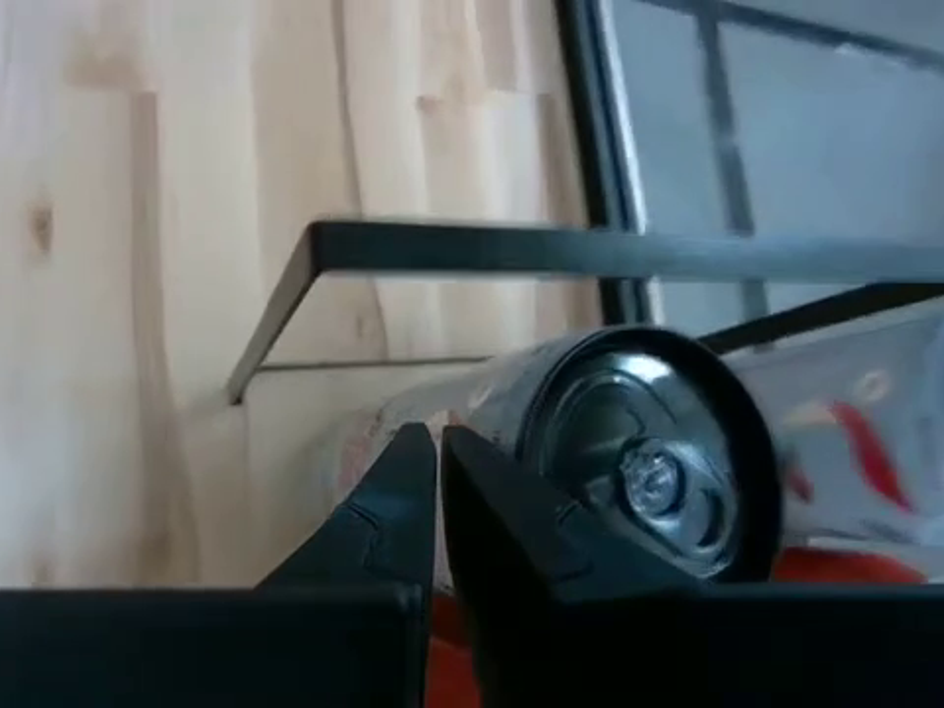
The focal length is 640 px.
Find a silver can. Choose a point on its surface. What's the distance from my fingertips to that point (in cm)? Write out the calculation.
Where the fingertips would meet: pixel (452, 458), depth ≈ 10.9 cm
Silver can: pixel (889, 402), depth ≈ 14.8 cm
Ahead = object depth - fingertip depth = 14.8 - 10.9 = 3.9 cm
Right of the fingertips ≈ 10.6 cm
Down from the fingertips ≈ -0.6 cm
Distance = sqrt(ahead^2 + right^2 + down^2) = sqrt(3.9^2 + 10.6^2 + (-0.6)^2) = 11.3 cm
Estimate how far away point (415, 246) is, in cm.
12.3
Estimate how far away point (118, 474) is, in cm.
26.1
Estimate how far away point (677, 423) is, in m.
0.13
